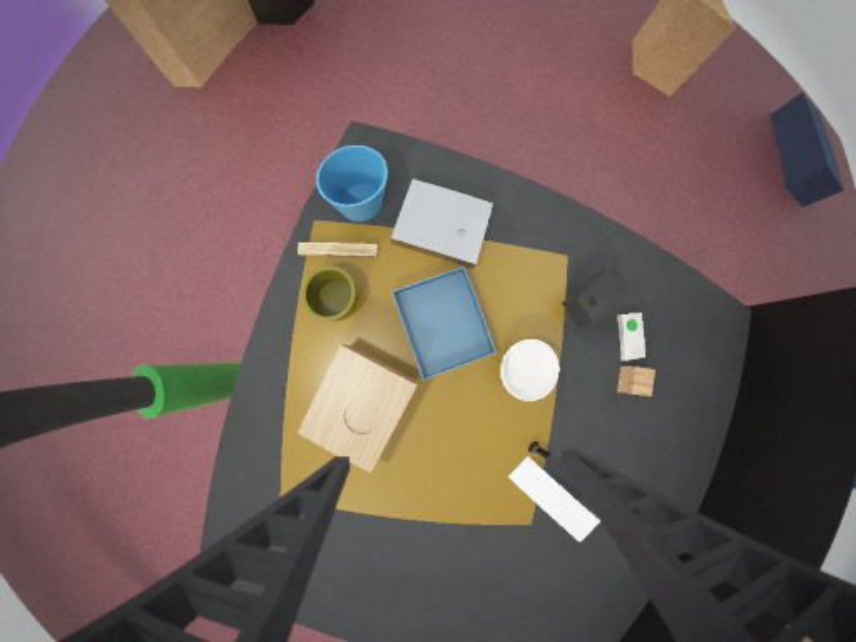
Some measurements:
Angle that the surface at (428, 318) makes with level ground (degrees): 0 degrees
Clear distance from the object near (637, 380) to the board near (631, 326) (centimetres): 0.9 cm
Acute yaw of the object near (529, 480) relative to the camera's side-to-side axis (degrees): 44 degrees
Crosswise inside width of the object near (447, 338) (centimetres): 10.0 cm
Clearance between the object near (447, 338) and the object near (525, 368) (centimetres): 1.1 cm
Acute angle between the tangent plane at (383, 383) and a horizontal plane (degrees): 0 degrees
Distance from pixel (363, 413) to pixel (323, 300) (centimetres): 17.0 cm
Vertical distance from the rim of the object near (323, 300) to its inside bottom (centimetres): 4.8 cm
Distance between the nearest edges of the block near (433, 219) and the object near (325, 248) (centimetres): 2.0 cm
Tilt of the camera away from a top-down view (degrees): 6 degrees
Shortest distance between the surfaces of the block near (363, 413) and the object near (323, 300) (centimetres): 3.2 cm
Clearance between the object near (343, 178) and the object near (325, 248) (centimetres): 3.5 cm
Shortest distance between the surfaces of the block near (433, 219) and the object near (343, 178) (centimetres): 2.9 cm
